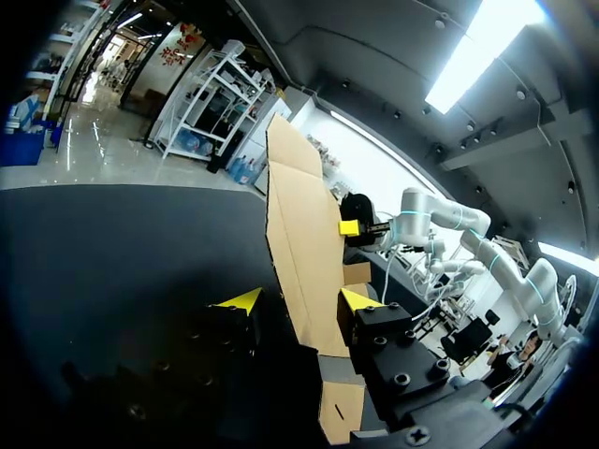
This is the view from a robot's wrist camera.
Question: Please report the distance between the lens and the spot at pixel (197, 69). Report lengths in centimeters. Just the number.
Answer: 206.9

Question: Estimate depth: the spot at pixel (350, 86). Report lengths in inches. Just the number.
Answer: 158.3

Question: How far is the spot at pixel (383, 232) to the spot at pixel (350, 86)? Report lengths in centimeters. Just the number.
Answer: 506.2

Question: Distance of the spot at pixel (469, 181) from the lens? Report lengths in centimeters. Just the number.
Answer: 356.9

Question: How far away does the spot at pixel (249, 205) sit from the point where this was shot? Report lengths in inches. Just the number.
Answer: 26.7

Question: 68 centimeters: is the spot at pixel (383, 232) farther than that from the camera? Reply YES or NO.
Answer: NO.

